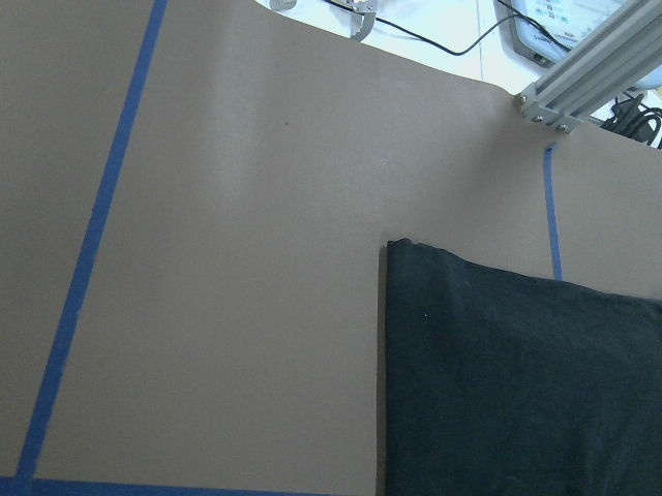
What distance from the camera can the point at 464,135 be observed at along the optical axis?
0.477 meters

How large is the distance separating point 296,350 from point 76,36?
0.292 metres

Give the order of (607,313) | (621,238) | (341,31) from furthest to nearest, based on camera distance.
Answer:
(341,31) > (621,238) > (607,313)

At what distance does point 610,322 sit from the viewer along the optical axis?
1.500 ft

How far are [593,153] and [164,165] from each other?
17.97 inches

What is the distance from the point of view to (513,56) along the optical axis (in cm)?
71.2

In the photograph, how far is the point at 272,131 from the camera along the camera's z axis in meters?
0.401

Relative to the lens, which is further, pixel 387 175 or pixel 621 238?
pixel 621 238

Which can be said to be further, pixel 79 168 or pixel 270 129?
pixel 270 129

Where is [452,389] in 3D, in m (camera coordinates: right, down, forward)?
(0.094, 0.107, 0.372)

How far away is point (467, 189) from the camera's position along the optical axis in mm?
456

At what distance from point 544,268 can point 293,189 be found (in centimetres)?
25.2

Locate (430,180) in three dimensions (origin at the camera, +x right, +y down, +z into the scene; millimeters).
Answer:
(92, -65, 444)

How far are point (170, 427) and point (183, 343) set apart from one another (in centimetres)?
5.3

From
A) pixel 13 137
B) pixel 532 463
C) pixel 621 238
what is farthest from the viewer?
pixel 621 238

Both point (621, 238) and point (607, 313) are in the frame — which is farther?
point (621, 238)

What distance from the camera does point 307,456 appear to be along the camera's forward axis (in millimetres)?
325

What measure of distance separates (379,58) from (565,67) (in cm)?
17.9

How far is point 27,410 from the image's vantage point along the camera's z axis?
0.279 m

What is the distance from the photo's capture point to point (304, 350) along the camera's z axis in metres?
0.349

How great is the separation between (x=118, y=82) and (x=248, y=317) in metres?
0.206

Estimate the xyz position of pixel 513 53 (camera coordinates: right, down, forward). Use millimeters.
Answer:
(271, -294, 714)

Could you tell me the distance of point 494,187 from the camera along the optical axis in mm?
469
